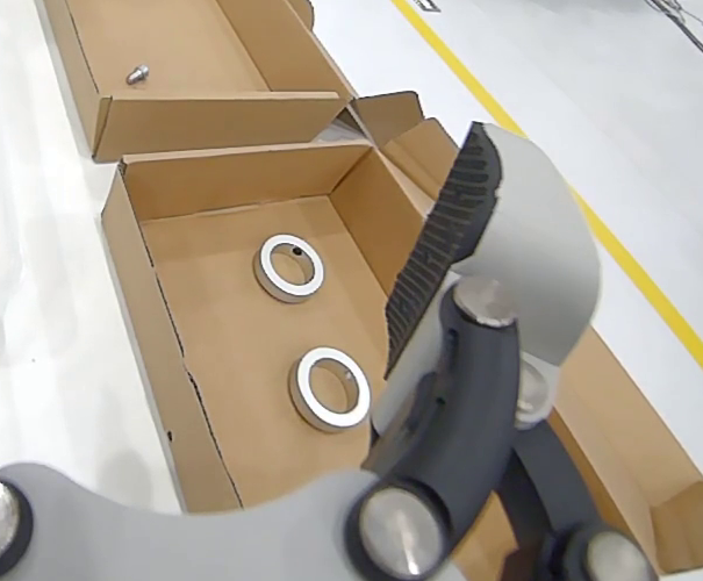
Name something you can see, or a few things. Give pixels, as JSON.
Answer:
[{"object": "rings", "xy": [292, 264]}]

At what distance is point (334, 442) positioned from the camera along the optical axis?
1.258 ft

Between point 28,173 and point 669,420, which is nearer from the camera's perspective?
point 28,173

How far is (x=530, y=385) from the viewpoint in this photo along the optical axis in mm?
91

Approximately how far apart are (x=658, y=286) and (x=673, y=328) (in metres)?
0.152

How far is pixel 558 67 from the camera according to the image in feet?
8.897

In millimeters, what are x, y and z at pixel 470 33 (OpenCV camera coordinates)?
(534, -1135, 2521)

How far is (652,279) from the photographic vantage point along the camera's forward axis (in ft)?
7.045

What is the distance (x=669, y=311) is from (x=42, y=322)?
212.3cm

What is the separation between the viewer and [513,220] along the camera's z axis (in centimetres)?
9.6

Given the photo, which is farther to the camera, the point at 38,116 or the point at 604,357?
the point at 604,357

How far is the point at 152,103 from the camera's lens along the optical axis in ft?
1.181

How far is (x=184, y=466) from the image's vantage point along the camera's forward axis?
30.7 centimetres

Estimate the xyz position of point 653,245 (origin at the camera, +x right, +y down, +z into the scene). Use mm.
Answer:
(1025, -166, 2251)

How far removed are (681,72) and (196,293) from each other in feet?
12.246

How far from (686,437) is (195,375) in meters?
1.760

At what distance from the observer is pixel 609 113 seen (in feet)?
8.747

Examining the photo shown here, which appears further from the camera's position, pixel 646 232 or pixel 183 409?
pixel 646 232
